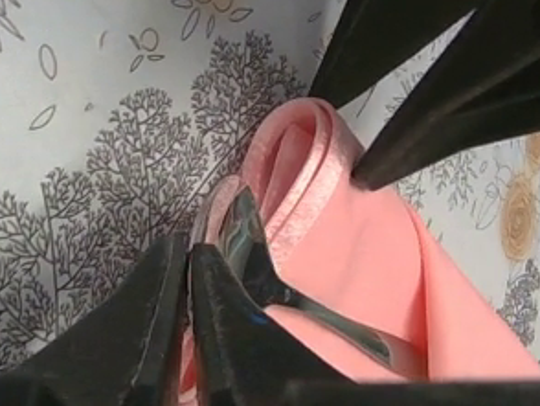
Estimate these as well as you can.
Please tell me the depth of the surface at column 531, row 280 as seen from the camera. 37.0 cm
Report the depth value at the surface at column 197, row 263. 13.2 cm
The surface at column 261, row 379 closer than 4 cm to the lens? No
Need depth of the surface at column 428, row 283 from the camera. 25.4 cm
